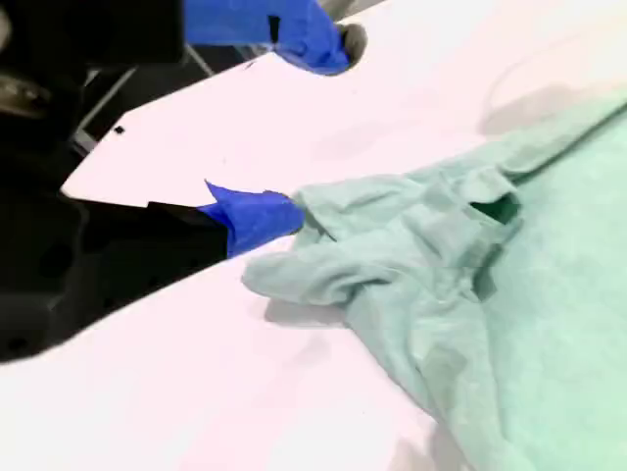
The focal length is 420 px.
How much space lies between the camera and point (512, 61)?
0.679 ft

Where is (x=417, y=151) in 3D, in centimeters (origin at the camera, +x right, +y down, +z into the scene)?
(4.3, -4.3, 21.8)

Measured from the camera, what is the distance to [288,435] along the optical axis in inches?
7.02

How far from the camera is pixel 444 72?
0.237 meters

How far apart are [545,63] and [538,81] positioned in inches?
0.45

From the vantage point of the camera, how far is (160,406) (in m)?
0.241

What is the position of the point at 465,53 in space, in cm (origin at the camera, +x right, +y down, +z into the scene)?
(7.1, -10.4, 23.3)

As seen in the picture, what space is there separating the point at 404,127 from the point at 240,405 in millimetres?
179

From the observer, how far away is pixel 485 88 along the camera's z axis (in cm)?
20.9

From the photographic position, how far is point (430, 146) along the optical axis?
8.41 inches

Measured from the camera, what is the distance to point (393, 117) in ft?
0.806

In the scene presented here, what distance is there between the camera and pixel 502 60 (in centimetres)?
21.2

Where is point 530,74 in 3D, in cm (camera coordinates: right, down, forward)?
(8.9, -7.7, 19.6)

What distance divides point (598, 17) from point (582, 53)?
0.022 meters

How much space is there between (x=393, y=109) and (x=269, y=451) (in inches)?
7.99

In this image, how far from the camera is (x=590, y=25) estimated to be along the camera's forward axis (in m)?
0.189

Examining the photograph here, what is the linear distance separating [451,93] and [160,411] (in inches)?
9.74
